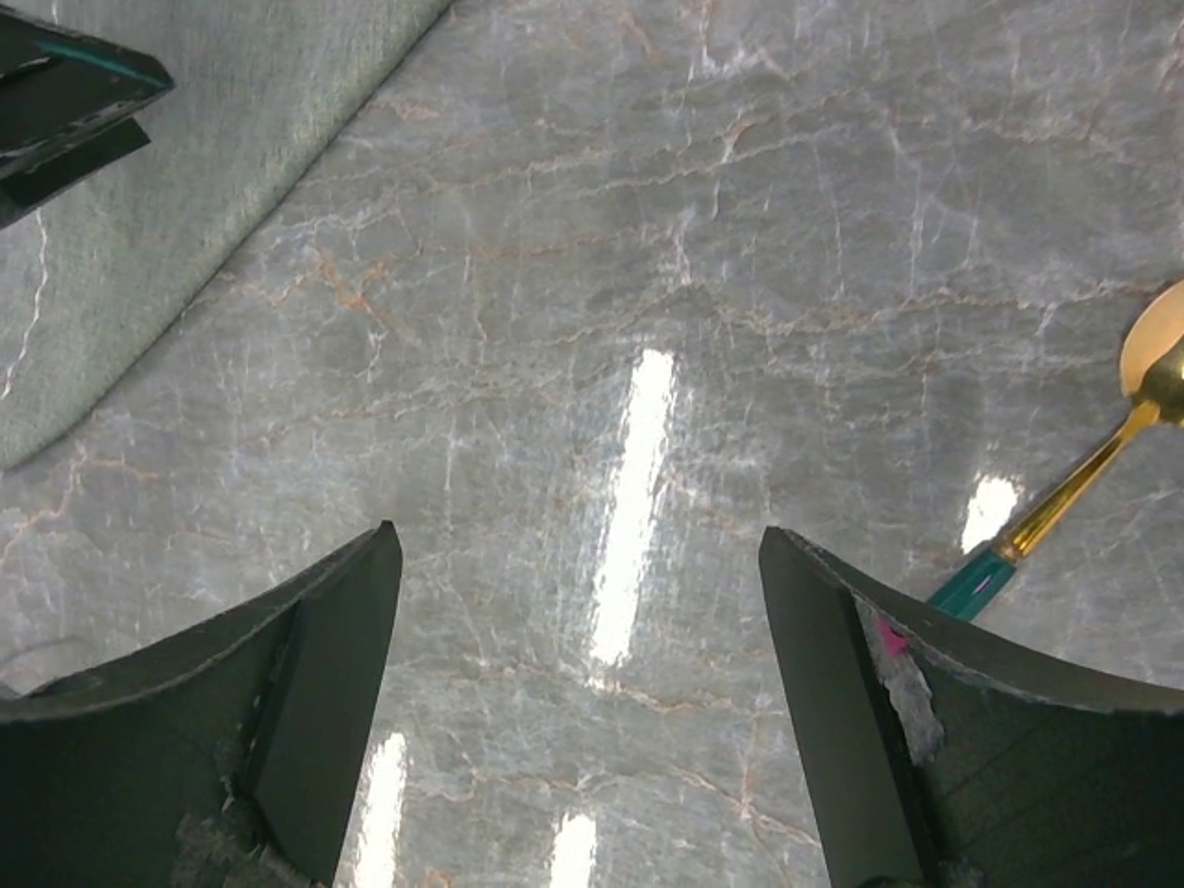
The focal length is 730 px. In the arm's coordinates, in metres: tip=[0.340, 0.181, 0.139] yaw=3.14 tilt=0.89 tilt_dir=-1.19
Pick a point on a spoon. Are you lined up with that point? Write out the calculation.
Spoon: at (1153, 350)
Spot straight below the gripper: (728, 483)
Gap right in the picture ~ 0.121 m
Gap up in the picture ~ 0.043 m
Picture right, in the arm's axes = (cos(yaw), sin(yaw)) = (cos(3.14), sin(3.14)) = (-1.000, 0.002)
Picture up, in the arm's axes = (-sin(yaw), cos(yaw)) = (-0.002, -1.000)
Move = gap right * picture right + gap up * picture up = 0.121 * (-1.000, 0.002) + 0.043 * (-0.002, -1.000) = (-0.121, -0.043) m
New position = tip + move = (0.340, 0.181) + (-0.121, -0.043) = (0.219, 0.138) m
Length of the move = sqrt((-0.121)**2 + (-0.043)**2) = 0.128 m
Lined up (within 0.02 m)? 0.128 >= 0.02, so no
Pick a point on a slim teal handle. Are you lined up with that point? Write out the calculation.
Slim teal handle: at (985, 574)
Spot straight below the gripper: (728, 483)
Gap right in the picture ~ 0.083 m
Gap up in the picture ~ -0.024 m
Picture right, in the arm's axes = (cos(yaw), sin(yaw)) = (cos(3.14), sin(3.14)) = (-1.000, 0.002)
Picture up, in the arm's axes = (-sin(yaw), cos(yaw)) = (-0.002, -1.000)
Move = gap right * picture right + gap up * picture up = 0.083 * (-1.000, 0.002) + (-0.024) * (-0.002, -1.000) = (-0.083, 0.024) m
New position = tip + move = (0.340, 0.181) + (-0.083, 0.024) = (0.257, 0.205) m
Length of the move = sqrt((-0.083)**2 + 0.024**2) = 0.086 m
Lined up (within 0.02 m)? 0.086 >= 0.02, so no
